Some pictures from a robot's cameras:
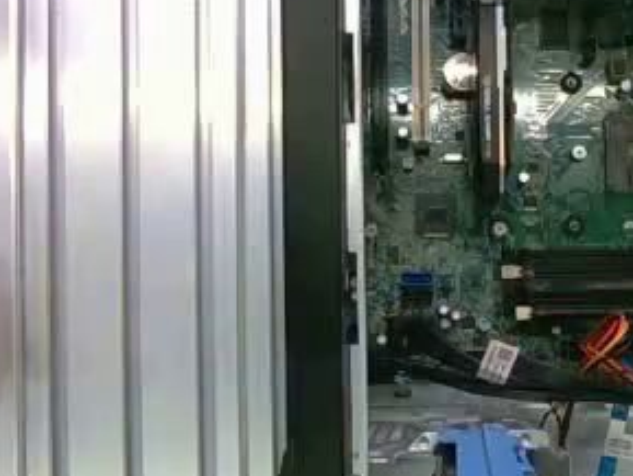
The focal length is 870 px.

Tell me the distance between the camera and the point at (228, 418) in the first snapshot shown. Maybe 46.7 cm.
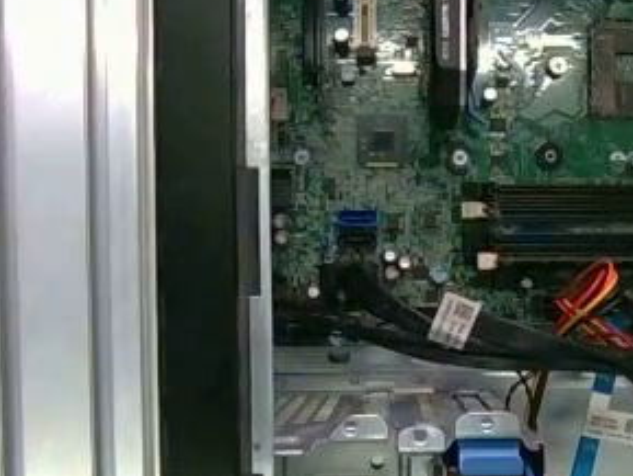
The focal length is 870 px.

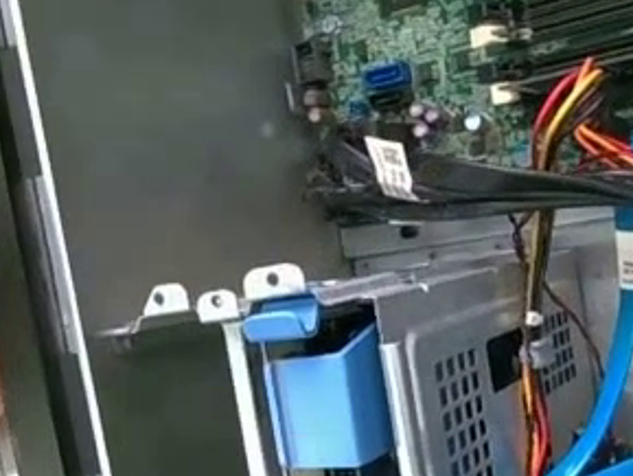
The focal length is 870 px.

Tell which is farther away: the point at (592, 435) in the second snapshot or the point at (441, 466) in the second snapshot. Looks like the point at (592, 435) in the second snapshot.
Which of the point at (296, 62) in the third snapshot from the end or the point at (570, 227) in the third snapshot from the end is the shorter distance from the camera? the point at (296, 62) in the third snapshot from the end
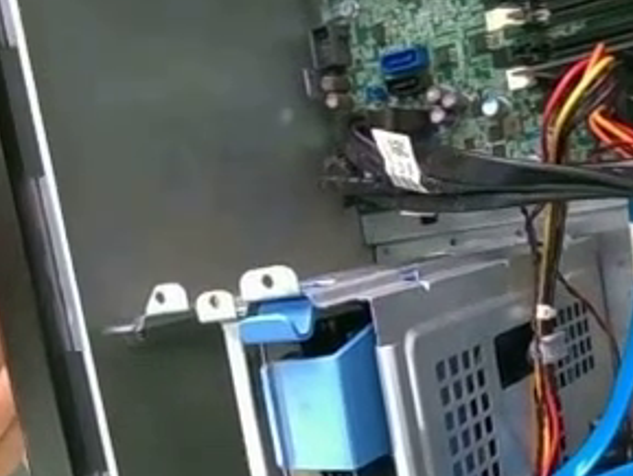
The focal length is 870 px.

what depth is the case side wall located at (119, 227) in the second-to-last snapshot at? Its depth is about 24.9 cm.
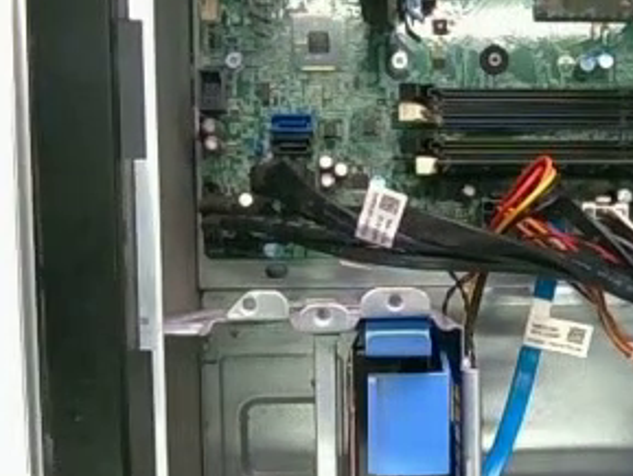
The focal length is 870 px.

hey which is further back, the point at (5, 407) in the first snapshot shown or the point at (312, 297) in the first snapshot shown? The point at (5, 407) in the first snapshot shown.
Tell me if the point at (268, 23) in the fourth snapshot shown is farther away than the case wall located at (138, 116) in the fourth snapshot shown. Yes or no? Yes
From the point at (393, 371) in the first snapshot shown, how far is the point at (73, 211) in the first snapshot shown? About 19.3 cm.
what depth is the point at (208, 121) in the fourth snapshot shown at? Depth: 29.2 cm.
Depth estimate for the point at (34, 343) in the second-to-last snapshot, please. Maybe 22.9 cm.
